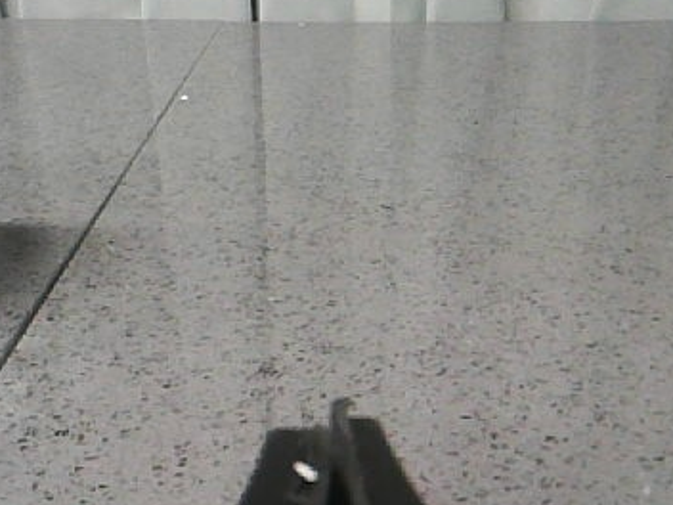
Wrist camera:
estimated depth of the surface at (394, 224) (m): 0.39
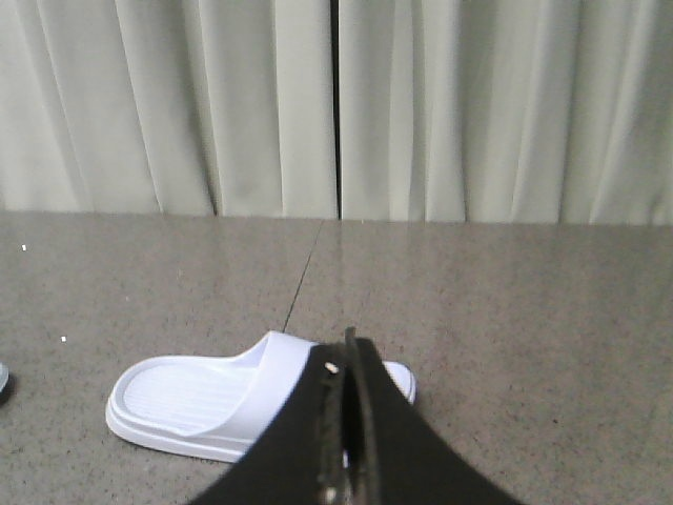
estimated depth of the surface at (251, 150) (m): 0.78
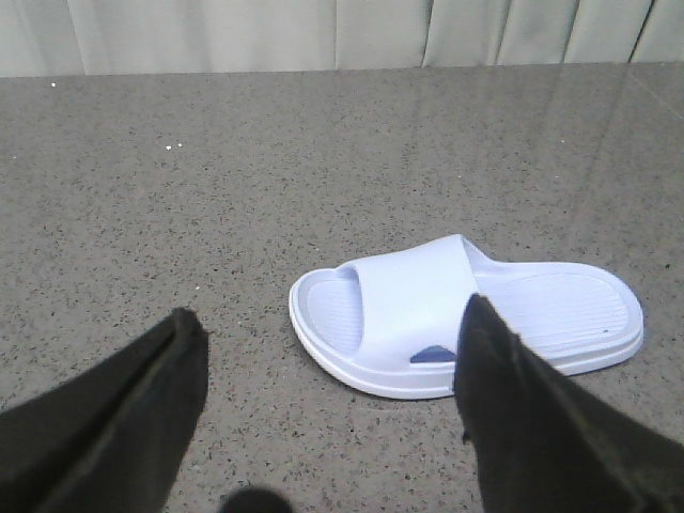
estimated depth of the surface at (228, 484) (m): 0.28
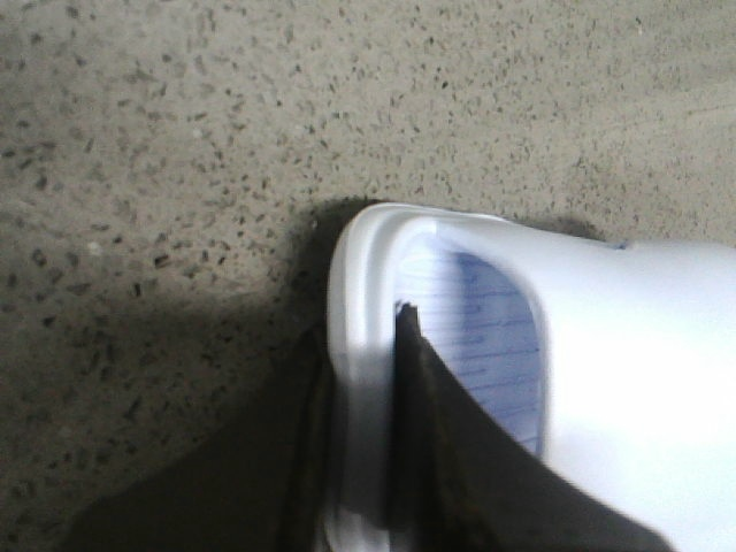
estimated depth of the surface at (598, 460) (m): 0.13
